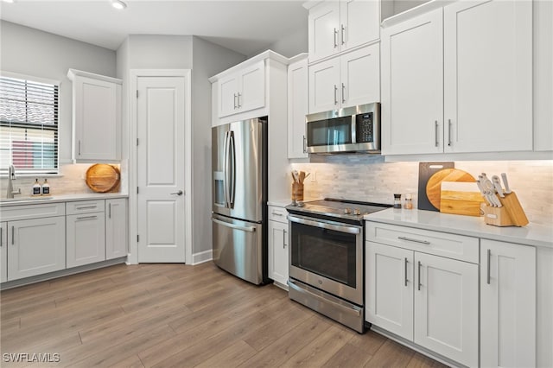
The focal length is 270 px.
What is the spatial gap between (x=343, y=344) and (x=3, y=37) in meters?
4.98

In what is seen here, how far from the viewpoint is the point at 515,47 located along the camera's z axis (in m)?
1.64

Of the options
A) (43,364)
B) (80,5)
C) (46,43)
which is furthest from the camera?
(46,43)

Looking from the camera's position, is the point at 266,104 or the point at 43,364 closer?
the point at 43,364

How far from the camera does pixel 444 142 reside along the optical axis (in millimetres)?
1946

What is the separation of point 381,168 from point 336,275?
1.10 metres

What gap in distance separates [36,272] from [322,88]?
12.2ft

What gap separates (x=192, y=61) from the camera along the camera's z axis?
370 cm

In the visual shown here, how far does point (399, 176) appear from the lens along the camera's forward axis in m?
2.50

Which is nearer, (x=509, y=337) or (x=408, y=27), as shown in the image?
(x=509, y=337)

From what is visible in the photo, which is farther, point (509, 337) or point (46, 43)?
point (46, 43)

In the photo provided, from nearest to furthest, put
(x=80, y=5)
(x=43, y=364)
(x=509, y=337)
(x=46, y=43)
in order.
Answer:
(x=509, y=337)
(x=43, y=364)
(x=80, y=5)
(x=46, y=43)

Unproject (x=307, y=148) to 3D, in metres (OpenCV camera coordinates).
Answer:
(0.32, -0.37, 2.81)

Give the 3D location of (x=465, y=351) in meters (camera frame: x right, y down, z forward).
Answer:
(1.15, 1.02, 1.65)

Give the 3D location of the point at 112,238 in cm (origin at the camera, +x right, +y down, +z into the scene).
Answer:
(-218, 73, 361)

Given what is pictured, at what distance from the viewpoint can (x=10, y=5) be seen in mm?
2992

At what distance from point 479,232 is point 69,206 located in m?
4.06

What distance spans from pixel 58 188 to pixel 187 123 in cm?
195

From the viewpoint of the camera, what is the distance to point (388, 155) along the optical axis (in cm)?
225

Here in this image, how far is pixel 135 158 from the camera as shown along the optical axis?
3641 millimetres

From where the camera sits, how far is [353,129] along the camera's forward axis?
2.38 m

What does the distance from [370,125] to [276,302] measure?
187 cm

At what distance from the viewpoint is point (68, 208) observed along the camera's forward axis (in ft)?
10.8
